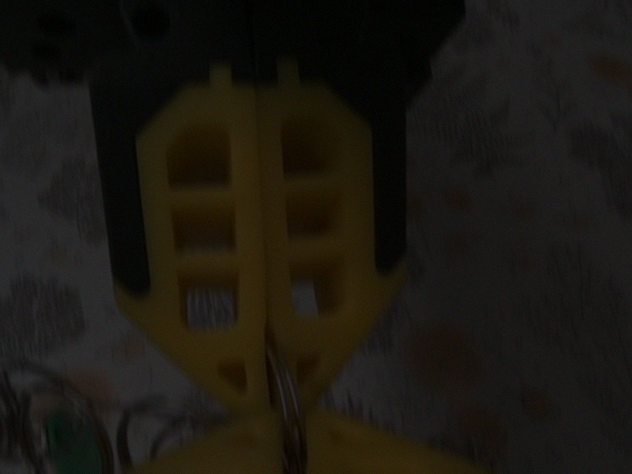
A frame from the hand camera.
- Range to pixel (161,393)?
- roughly 27.0 cm
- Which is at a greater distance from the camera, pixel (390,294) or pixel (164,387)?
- pixel (164,387)
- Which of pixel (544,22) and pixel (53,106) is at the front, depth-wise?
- pixel (53,106)
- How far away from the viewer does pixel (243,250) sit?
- roughly 9.0 cm
